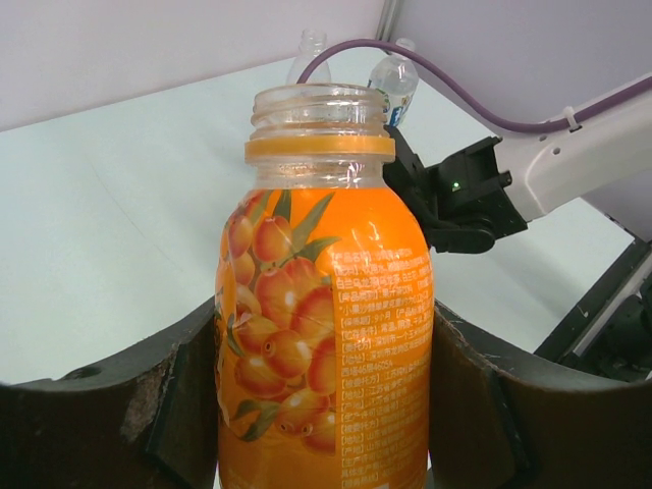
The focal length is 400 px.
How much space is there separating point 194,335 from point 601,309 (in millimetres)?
654

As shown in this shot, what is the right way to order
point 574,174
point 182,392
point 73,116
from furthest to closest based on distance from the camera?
point 73,116
point 574,174
point 182,392

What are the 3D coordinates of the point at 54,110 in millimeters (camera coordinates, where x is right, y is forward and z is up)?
(-425, 609, 212)

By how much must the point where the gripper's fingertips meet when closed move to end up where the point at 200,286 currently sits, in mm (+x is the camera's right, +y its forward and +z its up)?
(-157, 338, -30)

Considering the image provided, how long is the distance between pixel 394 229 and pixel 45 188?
1.949 feet

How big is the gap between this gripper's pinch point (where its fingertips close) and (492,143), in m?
0.255

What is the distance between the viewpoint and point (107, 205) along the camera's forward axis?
53.5cm

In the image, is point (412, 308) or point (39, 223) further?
point (39, 223)

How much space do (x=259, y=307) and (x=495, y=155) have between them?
293 millimetres

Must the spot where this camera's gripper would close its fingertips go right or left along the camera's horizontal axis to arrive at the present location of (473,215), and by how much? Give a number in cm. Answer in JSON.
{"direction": "right", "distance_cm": 12.2}

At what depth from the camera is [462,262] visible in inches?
22.96

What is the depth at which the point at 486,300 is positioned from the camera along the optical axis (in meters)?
0.552

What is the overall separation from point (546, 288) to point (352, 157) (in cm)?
57.9

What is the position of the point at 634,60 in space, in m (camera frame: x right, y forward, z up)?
(0.491, 0.636, 0.301)

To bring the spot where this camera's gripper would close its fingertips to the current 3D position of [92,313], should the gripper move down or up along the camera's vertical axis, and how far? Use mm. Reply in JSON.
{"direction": "down", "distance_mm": 57}

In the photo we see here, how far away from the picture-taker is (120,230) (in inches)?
20.32

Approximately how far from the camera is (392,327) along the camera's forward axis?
0.315 feet

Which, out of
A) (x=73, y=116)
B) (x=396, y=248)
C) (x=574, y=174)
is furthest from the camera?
(x=73, y=116)

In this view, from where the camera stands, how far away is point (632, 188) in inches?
28.00

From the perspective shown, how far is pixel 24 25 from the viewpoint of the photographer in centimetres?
51.5

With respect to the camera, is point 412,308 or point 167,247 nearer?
point 412,308

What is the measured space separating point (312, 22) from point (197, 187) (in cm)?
46.5

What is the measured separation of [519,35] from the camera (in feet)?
2.449

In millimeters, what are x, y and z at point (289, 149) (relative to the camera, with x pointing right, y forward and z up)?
(-10, 103, 25)

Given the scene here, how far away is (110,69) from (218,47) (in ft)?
0.623

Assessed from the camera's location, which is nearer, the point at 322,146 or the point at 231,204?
the point at 322,146

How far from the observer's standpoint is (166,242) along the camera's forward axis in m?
0.516
